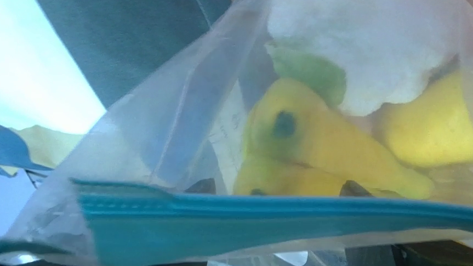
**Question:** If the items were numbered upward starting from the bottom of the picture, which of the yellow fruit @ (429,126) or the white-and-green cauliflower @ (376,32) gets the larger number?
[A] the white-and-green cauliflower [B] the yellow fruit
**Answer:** A

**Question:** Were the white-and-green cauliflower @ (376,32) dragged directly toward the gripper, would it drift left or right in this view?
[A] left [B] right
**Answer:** A

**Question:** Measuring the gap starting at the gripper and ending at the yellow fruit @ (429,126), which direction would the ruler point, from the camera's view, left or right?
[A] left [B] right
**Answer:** B

